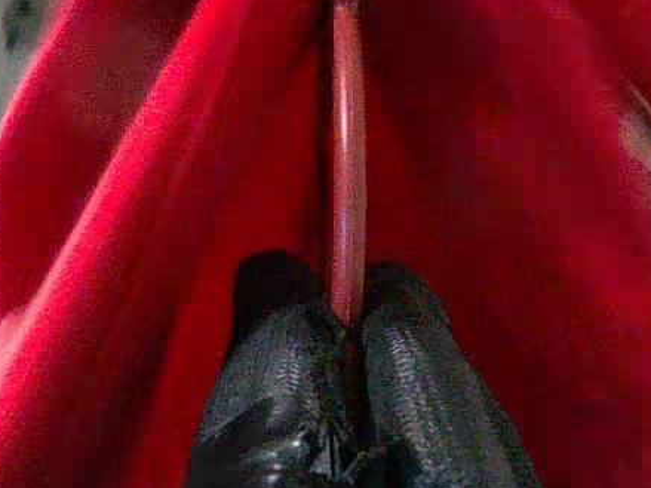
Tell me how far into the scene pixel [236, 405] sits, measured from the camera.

Roughly 6.3 cm from the viewpoint.

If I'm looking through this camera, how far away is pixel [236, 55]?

8.2 cm or so.

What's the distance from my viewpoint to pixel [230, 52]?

Maybe 8.1 cm.

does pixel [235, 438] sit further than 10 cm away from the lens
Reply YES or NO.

NO

